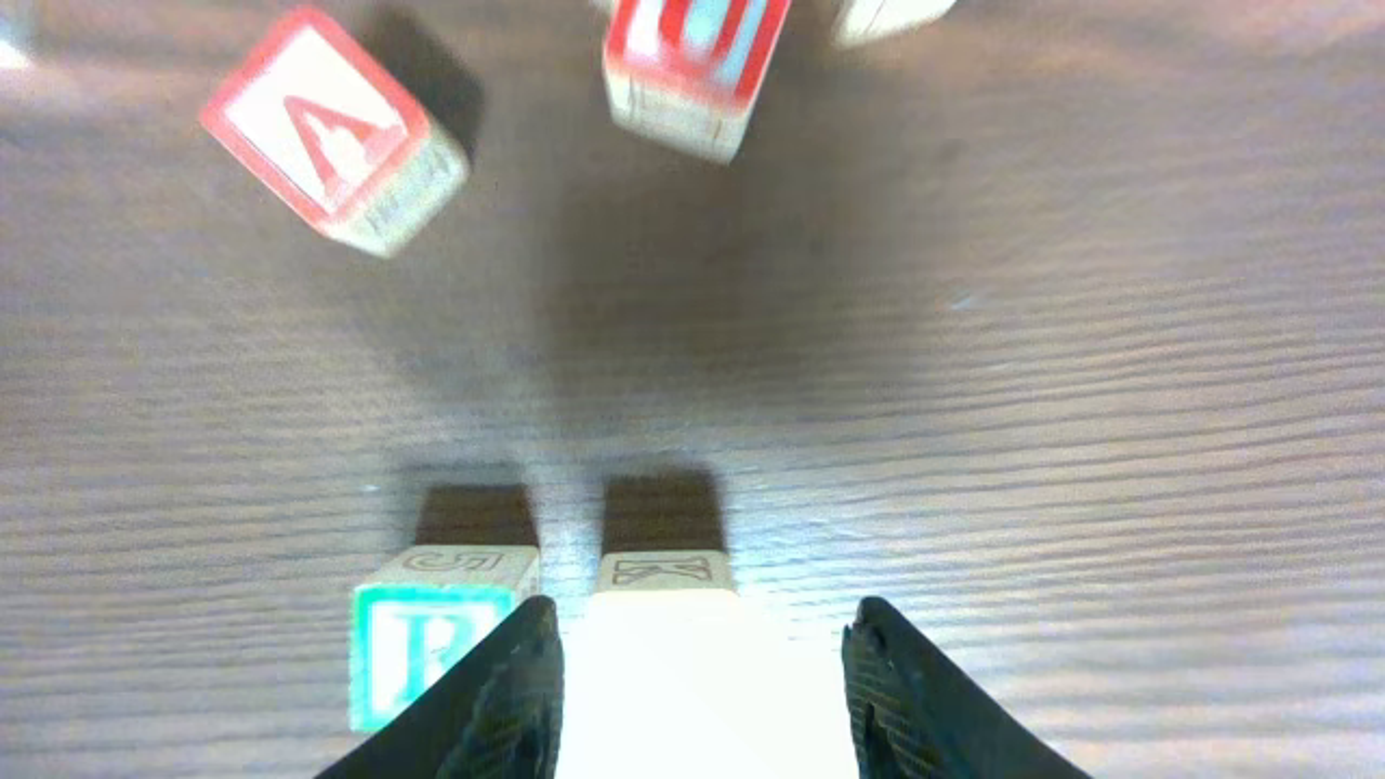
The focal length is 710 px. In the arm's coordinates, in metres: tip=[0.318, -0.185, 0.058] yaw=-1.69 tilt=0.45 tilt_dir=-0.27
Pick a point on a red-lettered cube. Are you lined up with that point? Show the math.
Red-lettered cube: at (319, 122)
Going straight down, the gripper lands at: (671, 529)
Gap right in the picture ≈ -0.066 m
Gap up in the picture ≈ 0.082 m
Picture right, in the arm's axes = (cos(yaw), sin(yaw)) = (cos(-1.69), sin(-1.69)) = (-0.119, -0.993)
Picture up, in the arm's axes = (-sin(yaw), cos(yaw)) = (0.993, -0.119)
Move = gap right · picture right + gap up · picture up = -0.066 · (-0.119, -0.993) + 0.082 · (0.993, -0.119) = (0.089, 0.056) m
New position = tip + move = (0.318, -0.185) + (0.089, 0.056) = (0.407, -0.129) m
Length of the move = √(0.089² + 0.056²) = 0.105 m
Lined up (within 0.02 m)? 0.105 ≥ 0.02, so no
